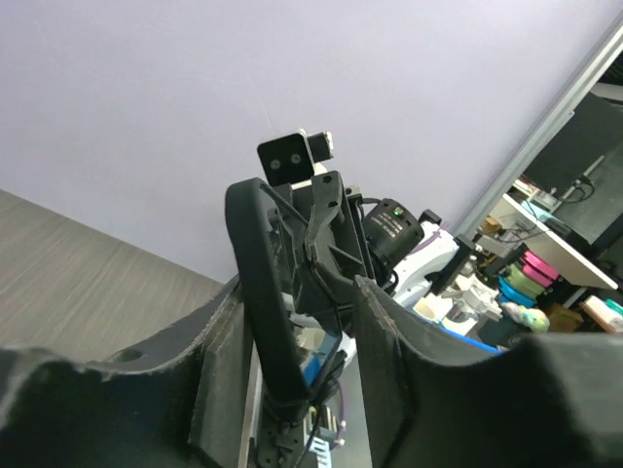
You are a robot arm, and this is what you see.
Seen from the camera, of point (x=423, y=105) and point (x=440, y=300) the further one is point (x=440, y=300).
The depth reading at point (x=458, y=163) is 75.1 cm.
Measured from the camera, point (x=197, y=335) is 8.3 cm away.
